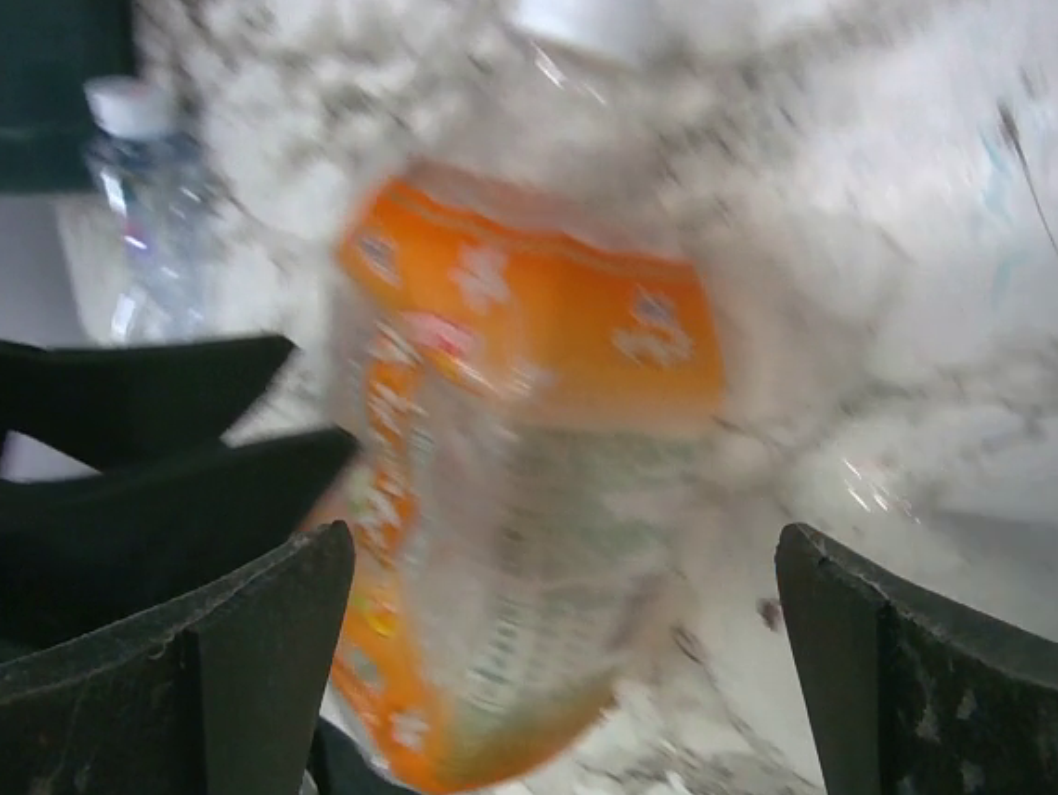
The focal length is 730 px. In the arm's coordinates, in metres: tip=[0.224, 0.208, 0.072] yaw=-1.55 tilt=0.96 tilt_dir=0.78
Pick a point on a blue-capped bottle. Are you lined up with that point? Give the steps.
Blue-capped bottle: pixel (145, 162)
Going straight down, the gripper lands at: (732, 480)
Gap right in the picture ≈ -0.323 m
Gap up in the picture ≈ 0.114 m
Picture right, in the arm's axes = (cos(yaw), sin(yaw)) = (cos(-1.55), sin(-1.55)) = (0.021, -1.000)
Picture up, in the arm's axes = (-sin(yaw), cos(yaw)) = (1.000, 0.021)
Move = gap right × picture right + gap up × picture up = -0.323 × (0.021, -1.000) + 0.114 × (1.000, 0.021) = (0.107, 0.325) m
Target = tip + move = (0.224, 0.208) + (0.107, 0.325) = (0.331, 0.533) m
Length of the move = √(0.107² + 0.325²) = 0.342 m
Lined up (within 0.02 m)? 0.342 ≥ 0.02, so no
